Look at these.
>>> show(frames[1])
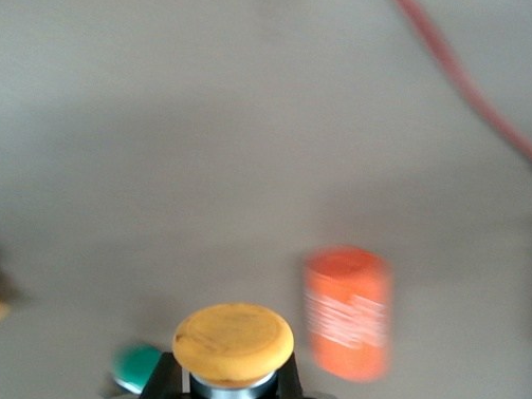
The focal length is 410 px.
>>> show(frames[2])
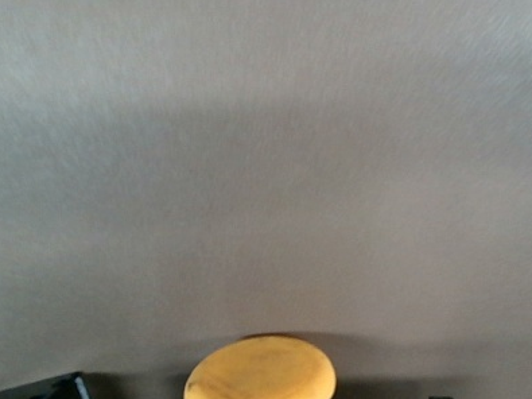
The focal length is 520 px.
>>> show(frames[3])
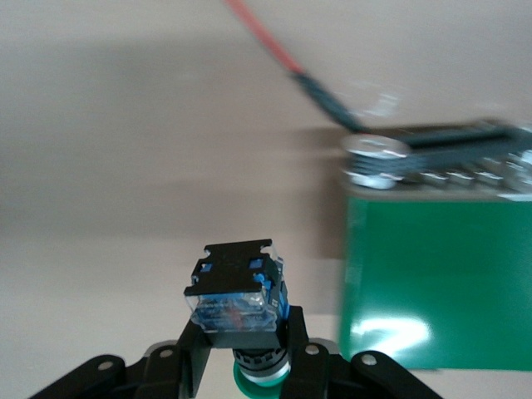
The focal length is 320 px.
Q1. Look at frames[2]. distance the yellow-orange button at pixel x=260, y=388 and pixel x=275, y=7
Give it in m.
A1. Roughly 0.094 m.

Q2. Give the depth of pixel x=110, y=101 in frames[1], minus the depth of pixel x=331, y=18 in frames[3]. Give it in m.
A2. 0.065 m.

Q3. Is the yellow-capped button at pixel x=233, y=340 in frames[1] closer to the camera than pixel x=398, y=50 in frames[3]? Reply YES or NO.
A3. YES.

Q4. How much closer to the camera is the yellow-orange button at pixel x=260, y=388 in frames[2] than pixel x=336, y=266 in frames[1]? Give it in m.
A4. 0.139 m.

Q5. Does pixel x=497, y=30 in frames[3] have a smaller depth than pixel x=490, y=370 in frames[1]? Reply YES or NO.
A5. YES.

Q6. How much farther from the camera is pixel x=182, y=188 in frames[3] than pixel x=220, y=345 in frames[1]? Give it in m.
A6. 0.127 m.

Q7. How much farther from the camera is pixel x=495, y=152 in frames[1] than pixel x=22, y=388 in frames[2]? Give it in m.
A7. 0.115 m.

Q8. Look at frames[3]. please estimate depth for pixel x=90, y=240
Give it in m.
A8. Roughly 0.282 m.

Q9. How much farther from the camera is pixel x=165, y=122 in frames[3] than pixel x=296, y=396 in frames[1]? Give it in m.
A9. 0.103 m.

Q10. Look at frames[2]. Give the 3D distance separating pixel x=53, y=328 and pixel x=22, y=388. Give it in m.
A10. Roughly 0.021 m.

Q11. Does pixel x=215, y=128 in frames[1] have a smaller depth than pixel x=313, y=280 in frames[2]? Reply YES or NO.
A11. NO.

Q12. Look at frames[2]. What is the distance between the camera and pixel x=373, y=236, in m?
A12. Roughly 0.138 m.

